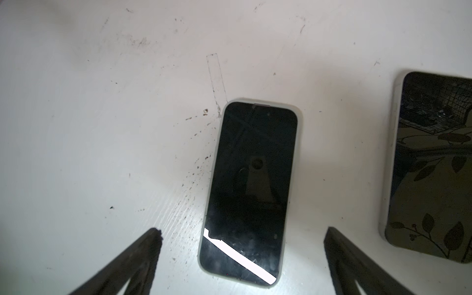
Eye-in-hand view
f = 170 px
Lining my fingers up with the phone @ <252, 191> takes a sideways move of 1.1 centimetres to the right.
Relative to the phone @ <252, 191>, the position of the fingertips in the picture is lower.
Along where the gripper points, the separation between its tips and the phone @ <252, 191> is 5.5 centimetres.
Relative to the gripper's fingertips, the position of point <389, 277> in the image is lower.
